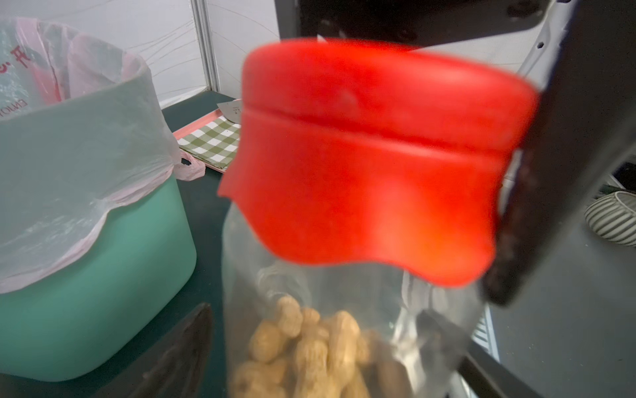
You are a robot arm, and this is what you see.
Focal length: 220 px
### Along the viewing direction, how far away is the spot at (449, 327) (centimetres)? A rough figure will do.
5 cm.

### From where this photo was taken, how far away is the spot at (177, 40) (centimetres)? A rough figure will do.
65 cm.

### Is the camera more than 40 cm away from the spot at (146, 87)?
No.

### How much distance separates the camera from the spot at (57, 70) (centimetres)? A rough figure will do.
23 cm.

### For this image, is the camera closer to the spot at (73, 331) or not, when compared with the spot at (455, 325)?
No.

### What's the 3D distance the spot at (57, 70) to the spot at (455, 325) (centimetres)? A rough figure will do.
37 cm.

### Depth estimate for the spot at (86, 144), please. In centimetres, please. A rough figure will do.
14 cm.

